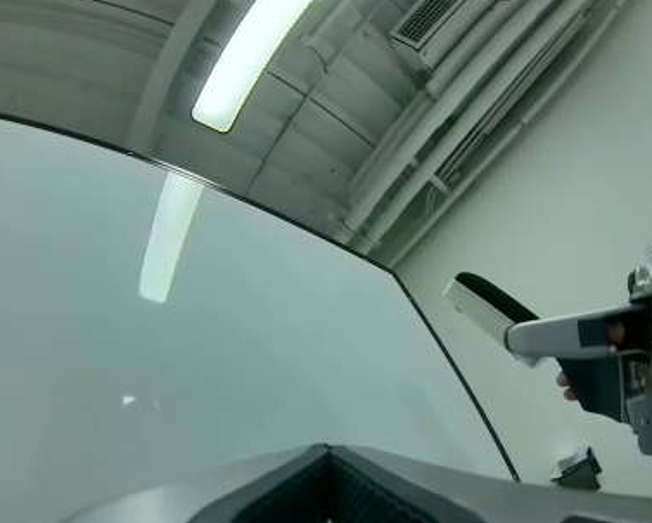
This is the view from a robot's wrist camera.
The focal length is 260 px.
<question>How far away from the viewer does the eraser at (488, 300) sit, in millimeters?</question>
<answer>The eraser at (488, 300) sits about 209 mm away.</answer>
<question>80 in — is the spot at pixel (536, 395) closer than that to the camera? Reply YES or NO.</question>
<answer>YES</answer>
